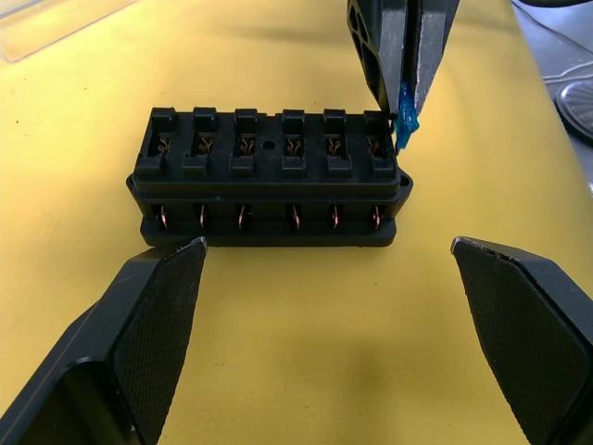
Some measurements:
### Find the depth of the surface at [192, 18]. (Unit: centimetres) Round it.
It's roughly 24 cm from the lens.

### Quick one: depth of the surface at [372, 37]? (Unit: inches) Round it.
Roughly 5 in from the viewpoint.

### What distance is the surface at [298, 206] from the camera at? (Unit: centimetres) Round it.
Around 13 cm.

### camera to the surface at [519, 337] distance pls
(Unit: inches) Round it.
I'd estimate 3 in.

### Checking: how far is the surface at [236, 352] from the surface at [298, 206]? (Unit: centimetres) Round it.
Close to 5 cm.

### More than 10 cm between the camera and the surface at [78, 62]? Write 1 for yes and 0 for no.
1

